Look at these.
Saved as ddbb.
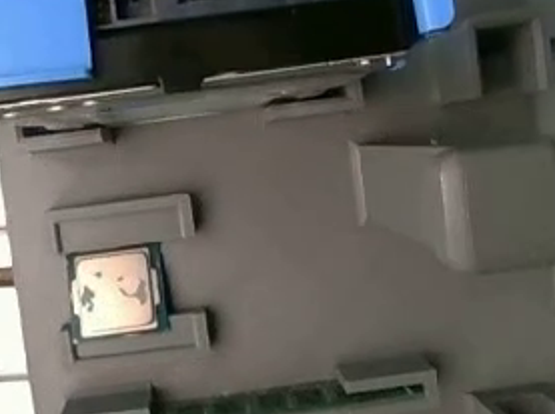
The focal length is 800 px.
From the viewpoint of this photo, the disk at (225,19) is 6.6 inches away.
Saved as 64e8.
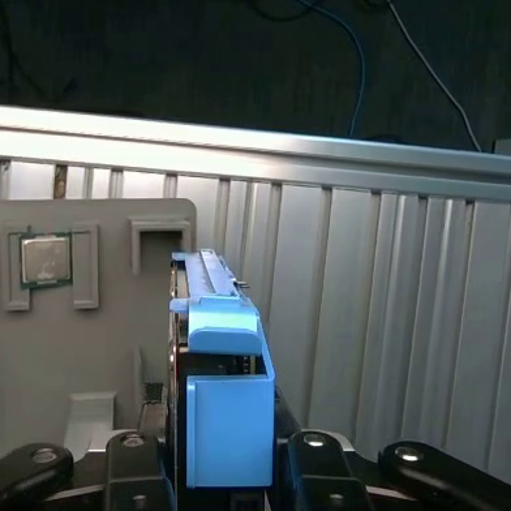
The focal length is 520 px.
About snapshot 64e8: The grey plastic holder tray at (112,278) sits 14.4 inches from the camera.
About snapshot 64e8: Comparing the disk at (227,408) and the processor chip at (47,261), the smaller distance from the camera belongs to the disk.
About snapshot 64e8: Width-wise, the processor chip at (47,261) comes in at 1.3 inches.
